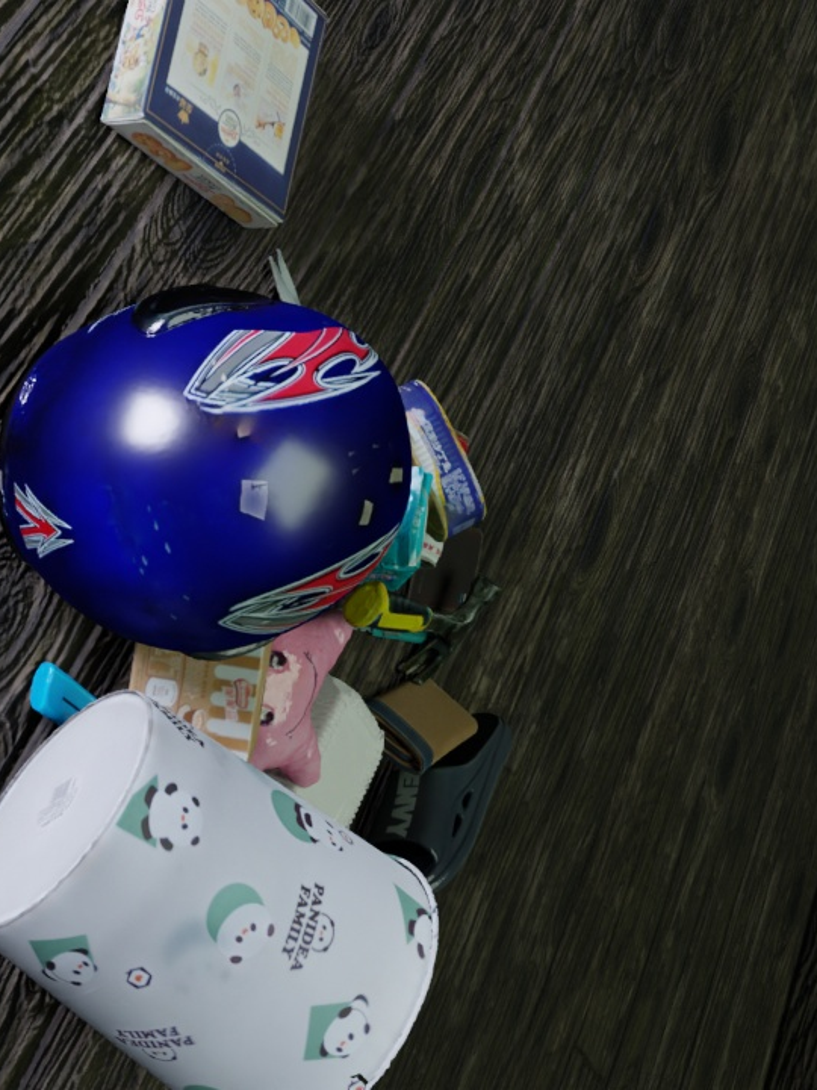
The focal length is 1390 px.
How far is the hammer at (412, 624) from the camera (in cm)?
127.3
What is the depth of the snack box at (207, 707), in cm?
103.6
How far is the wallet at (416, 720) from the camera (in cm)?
136.0
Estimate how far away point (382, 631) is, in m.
1.358
